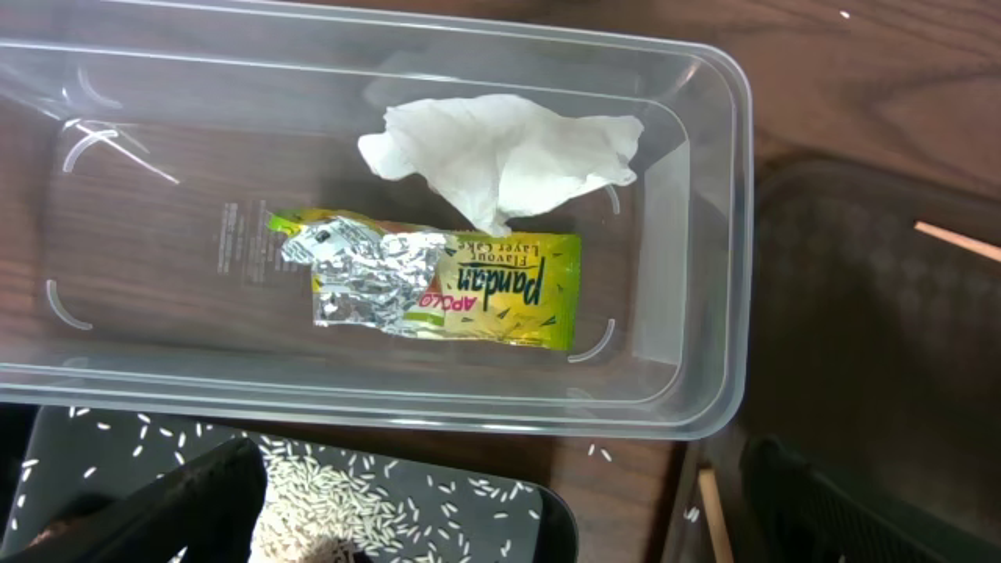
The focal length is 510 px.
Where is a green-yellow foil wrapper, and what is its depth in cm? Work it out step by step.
Pixel: (437, 288)
Edges: (312, 267), (578, 295)
Span in pixels = √((578 - 312)² + (295 - 267)²) = 267 px
Physical span ≈ 12.3 cm
Depth = focal length · physical span / span in pixels = 510 · 12.3 / 267 = 23.5 cm
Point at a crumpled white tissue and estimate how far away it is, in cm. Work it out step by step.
Pixel: (501, 157)
Edges: (484, 231), (509, 94)
Span in pixels = √((509 - 484)² + (231 - 94)²) = 139 px
Physical span ≈ 5.7 cm
Depth = focal length · physical span / span in pixels = 510 · 5.7 / 139 = 20.9 cm
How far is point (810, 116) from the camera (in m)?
0.28
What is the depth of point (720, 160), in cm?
17.3
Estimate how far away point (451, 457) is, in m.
0.25
